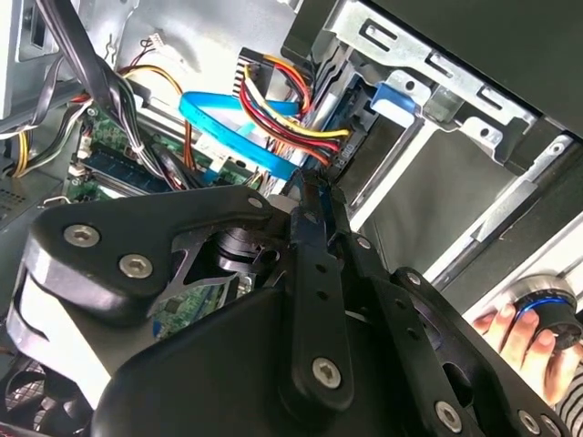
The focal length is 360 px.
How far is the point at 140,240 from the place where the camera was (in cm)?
7.6

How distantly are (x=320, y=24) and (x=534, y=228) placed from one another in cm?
11.4

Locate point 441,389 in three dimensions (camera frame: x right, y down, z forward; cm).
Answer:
(3.0, 3.4, 7.1)

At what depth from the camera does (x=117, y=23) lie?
215mm

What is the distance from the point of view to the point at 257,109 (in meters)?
0.154

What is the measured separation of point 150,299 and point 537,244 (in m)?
0.150

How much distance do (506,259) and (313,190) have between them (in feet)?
0.289

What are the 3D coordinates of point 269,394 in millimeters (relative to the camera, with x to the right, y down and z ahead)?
(-4, 31, 62)

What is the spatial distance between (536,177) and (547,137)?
0.016 metres

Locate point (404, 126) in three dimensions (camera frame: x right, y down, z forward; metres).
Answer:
(0.044, -0.035, 0.137)

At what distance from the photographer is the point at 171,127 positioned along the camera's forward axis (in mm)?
304

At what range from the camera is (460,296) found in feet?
0.537

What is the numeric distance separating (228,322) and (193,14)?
26.3cm

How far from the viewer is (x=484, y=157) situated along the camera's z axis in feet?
0.633

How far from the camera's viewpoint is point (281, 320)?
7.8cm

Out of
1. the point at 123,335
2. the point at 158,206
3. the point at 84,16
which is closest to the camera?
the point at 123,335

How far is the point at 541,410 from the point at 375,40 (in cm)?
11.1

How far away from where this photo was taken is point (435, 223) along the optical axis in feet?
0.713

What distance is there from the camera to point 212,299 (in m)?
0.352

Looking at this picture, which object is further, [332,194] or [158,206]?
[332,194]

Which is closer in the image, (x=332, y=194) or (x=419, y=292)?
(x=419, y=292)

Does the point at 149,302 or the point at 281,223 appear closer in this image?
the point at 149,302

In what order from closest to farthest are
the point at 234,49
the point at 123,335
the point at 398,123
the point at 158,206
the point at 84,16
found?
the point at 123,335, the point at 158,206, the point at 398,123, the point at 84,16, the point at 234,49
